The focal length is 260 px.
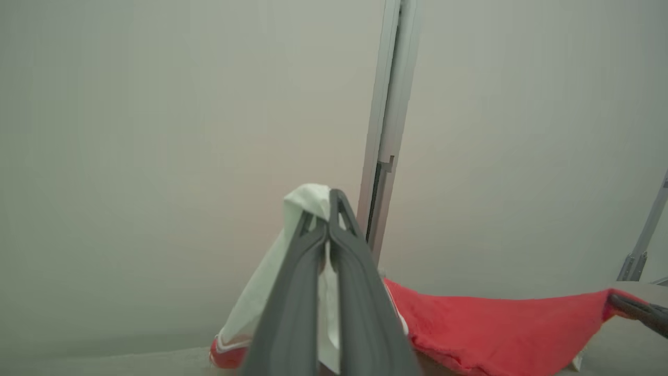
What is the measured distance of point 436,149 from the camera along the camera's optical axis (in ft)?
1.752

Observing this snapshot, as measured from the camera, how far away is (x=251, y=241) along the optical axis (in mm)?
472

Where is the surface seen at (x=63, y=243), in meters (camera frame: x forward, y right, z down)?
(0.381, -0.432, 0.106)

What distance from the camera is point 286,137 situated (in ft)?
1.446

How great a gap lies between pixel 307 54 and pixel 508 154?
505 mm

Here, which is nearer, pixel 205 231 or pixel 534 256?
pixel 205 231

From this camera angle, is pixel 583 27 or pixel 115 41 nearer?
pixel 115 41

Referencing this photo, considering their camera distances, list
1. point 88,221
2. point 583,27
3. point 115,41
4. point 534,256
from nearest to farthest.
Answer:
point 115,41 → point 88,221 → point 583,27 → point 534,256

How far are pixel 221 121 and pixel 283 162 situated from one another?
0.119 metres

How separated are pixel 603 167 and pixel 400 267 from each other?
2.203 ft

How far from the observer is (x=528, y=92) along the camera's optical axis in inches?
21.92

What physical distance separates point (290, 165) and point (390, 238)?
0.919 ft

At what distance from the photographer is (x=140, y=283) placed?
1.415 feet

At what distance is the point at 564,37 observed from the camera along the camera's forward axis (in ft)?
1.765

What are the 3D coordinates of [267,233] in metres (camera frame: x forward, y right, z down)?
(0.477, -0.125, 0.107)

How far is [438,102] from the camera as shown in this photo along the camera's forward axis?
19.90 inches

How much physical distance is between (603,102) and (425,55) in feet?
1.806

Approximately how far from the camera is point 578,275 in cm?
80.3

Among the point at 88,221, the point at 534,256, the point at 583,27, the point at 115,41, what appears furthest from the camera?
the point at 534,256

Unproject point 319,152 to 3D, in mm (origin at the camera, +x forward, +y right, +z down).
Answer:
(466, -28, -44)

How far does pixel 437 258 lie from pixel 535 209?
12.12 inches

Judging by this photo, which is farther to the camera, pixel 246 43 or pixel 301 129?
pixel 301 129

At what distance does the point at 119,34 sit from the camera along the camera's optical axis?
1.105ft
